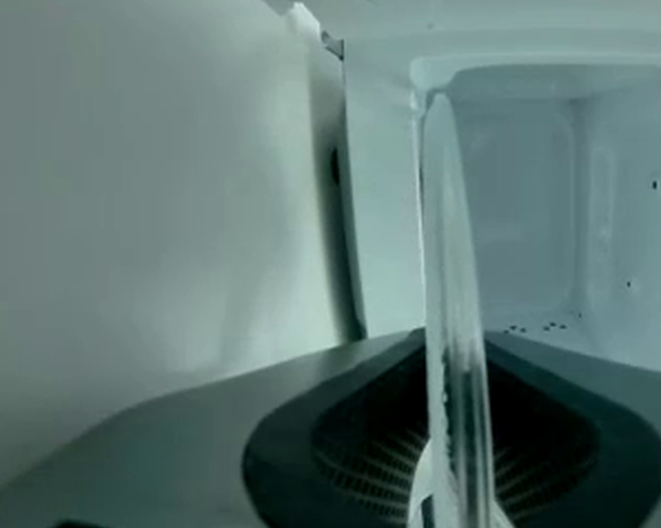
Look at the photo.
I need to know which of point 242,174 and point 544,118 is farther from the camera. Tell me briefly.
That would be point 544,118.
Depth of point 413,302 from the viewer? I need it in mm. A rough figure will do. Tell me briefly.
It's about 155 millimeters away.
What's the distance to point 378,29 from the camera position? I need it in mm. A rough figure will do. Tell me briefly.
Roughly 99 millimeters.
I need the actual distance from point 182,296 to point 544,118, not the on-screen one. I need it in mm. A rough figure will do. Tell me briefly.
Straight line: 372 millimeters.
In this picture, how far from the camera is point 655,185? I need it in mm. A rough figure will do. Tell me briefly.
That's 182 millimeters.
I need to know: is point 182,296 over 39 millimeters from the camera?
Yes.
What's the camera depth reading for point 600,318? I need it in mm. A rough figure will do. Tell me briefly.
About 303 millimeters.
